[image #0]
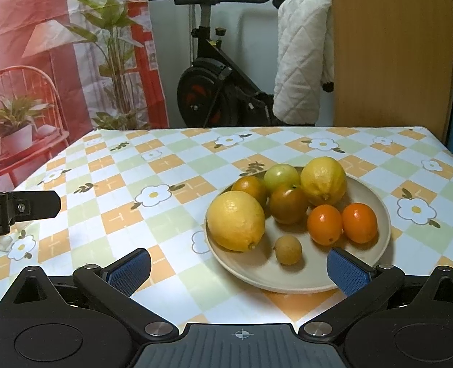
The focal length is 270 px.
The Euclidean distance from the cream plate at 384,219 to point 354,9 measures 526 mm.
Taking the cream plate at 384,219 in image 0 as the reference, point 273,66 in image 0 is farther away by 1124 mm.
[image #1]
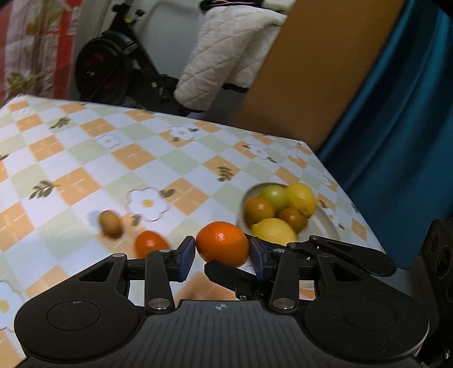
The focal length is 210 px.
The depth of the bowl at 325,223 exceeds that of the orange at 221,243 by 210 mm.
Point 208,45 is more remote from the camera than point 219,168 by 279 mm.
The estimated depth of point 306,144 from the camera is 678 mm.
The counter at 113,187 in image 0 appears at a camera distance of 432 mm.
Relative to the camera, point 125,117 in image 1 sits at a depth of 391 mm.
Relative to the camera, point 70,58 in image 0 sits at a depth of 871 mm.
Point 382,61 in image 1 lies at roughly 432 mm from the camera.
